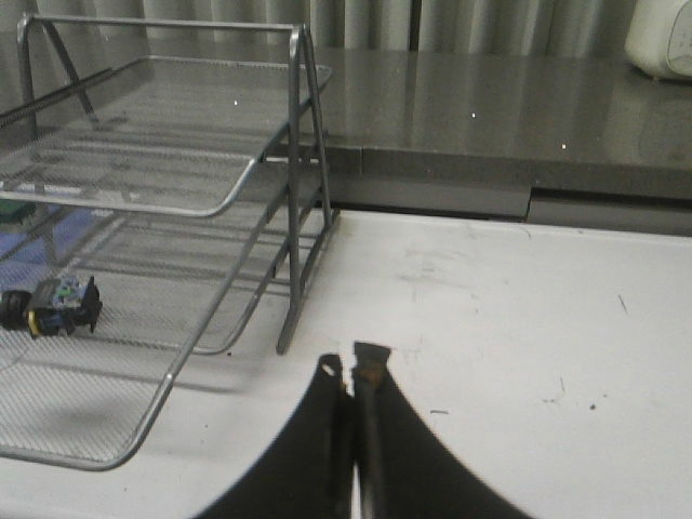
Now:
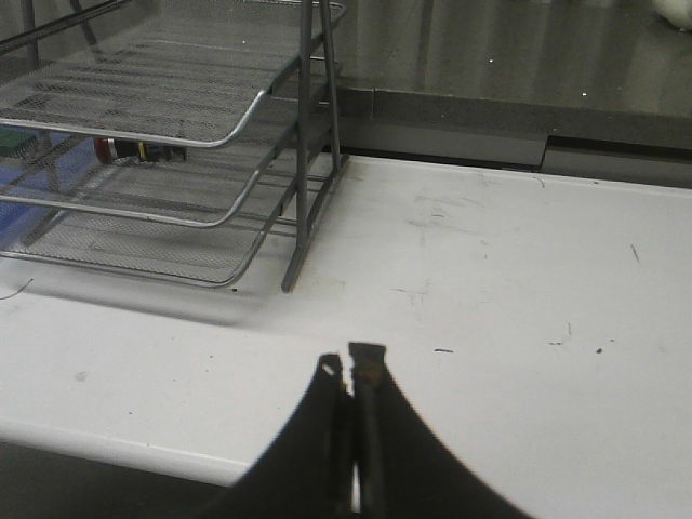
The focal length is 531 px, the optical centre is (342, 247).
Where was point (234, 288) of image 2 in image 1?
[228, 353]
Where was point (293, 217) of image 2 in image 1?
[286, 277]
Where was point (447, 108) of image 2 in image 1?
[433, 164]
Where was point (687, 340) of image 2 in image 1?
[679, 392]
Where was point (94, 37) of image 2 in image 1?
[91, 106]
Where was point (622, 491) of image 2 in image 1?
out of view
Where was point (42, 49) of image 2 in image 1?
[40, 120]
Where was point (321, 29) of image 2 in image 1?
[309, 94]
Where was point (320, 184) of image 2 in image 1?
[312, 241]
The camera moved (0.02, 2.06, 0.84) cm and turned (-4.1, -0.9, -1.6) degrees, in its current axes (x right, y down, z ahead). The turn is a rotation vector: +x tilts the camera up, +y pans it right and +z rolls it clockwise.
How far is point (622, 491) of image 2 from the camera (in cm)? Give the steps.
In image 1: out of view, so can't triangulate
Depth ≈ 35.1 cm
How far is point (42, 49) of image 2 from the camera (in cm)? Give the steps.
In image 1: (40, 120)
Lens distortion: small
Without the rotation = (40, 120) rotated by (4.1, 0.9, 1.6) degrees = (49, 72)
Disparity in y = 72 − 49 = 23 px
Pixels from centre = 72 − 247 = -175 px
Depth = (focal length × move down − pixels from centre × move ahead) ÷ disparity = (531 × 2.06 − (-175) × 0.84) ÷ 23 = (1093.86 − (-147)) ÷ 23 = 1240.86 ÷ 23 = 54.0 cm
